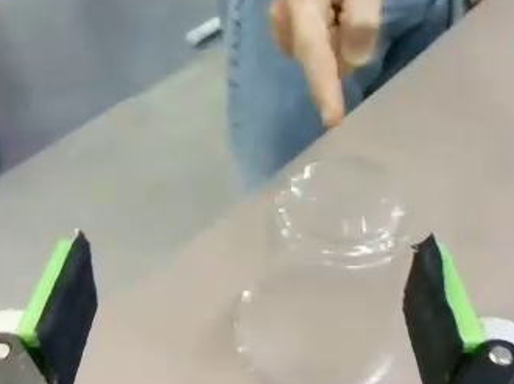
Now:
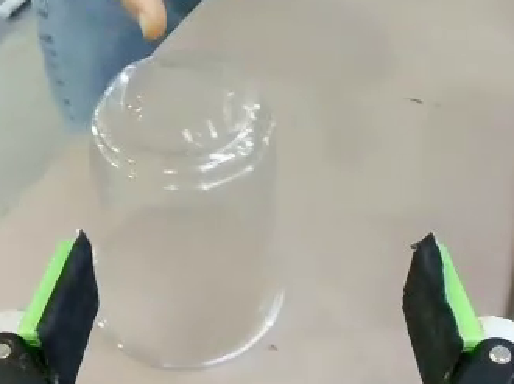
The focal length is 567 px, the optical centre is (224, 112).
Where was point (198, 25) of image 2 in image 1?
[372, 112]
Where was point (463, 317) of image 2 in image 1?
on the gripper
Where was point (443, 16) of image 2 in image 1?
out of view
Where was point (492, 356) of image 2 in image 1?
on the gripper
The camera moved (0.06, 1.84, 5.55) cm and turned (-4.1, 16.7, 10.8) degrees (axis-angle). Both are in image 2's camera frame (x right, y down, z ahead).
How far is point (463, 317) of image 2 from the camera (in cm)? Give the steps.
Match in image 1: it moves with the camera, so can't triangulate
Estimated depth ~ 10.2 cm
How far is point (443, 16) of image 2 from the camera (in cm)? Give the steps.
Match in image 1: out of view, so can't triangulate
Estimated depth ~ 42.5 cm
